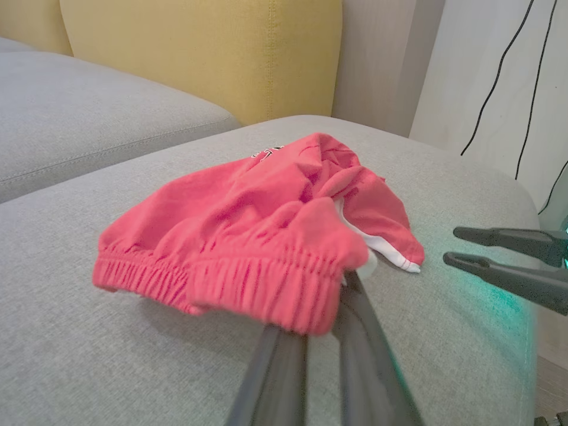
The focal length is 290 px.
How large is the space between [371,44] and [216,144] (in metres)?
0.603

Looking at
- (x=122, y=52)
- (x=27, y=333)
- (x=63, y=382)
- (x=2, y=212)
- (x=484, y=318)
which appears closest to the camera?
(x=63, y=382)

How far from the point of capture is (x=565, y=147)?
2.514 feet

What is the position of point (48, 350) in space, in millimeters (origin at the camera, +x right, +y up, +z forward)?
(-131, -76, 168)

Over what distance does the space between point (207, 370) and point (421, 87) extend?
1079 mm

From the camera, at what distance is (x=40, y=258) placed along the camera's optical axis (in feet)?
0.748

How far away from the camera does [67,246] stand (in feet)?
0.783

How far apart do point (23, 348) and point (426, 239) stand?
31.1 cm

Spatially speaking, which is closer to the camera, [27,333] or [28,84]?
[27,333]

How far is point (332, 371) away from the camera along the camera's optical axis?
165mm

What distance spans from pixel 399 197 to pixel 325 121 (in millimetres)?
306

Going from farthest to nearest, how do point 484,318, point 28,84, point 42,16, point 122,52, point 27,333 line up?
point 42,16 > point 122,52 > point 28,84 > point 484,318 > point 27,333

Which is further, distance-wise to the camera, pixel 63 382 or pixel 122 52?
pixel 122 52

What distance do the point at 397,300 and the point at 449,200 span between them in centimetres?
19.9

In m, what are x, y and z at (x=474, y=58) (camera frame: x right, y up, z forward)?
(0.588, 0.484, 0.838)

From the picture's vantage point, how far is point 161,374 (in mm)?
159

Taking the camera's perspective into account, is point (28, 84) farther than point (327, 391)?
Yes

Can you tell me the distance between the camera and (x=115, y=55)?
1040mm

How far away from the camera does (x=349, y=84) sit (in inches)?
34.13

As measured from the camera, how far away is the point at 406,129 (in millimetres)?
1009

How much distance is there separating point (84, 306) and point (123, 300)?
0.022m

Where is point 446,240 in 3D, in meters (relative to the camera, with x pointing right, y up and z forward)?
(0.166, -0.028, 0.278)

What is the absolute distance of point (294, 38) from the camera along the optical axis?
680mm
